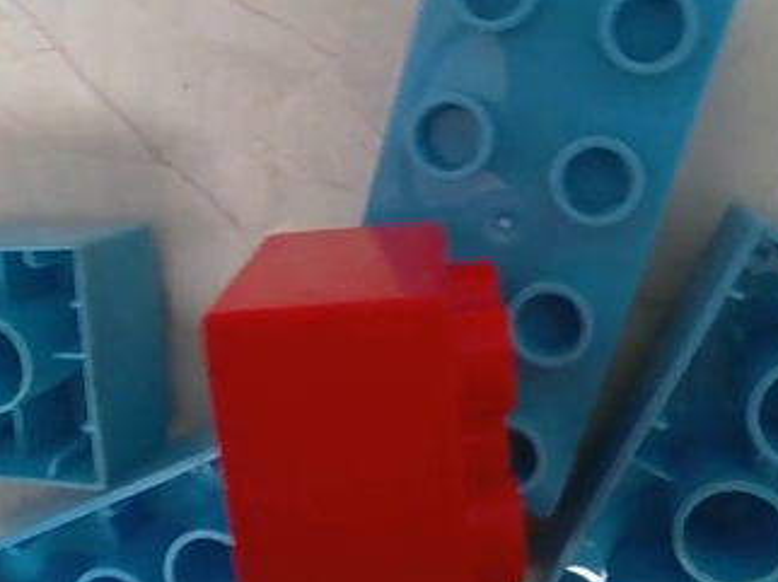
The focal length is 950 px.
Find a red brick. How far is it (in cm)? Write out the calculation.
Position in the image: (370, 501)
Opposite edges: (236, 560), (523, 539)
Span in pixels = √((523 - 236)² + (560 - 539)²) = 288 px
Real span ≈ 2.4 cm
Distance from the camera = focal length × real span / span in pixels = 950 × 2.4 / 288 = 7.9 cm
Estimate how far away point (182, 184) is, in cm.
13.4
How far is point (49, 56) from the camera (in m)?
0.134
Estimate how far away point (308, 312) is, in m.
0.071
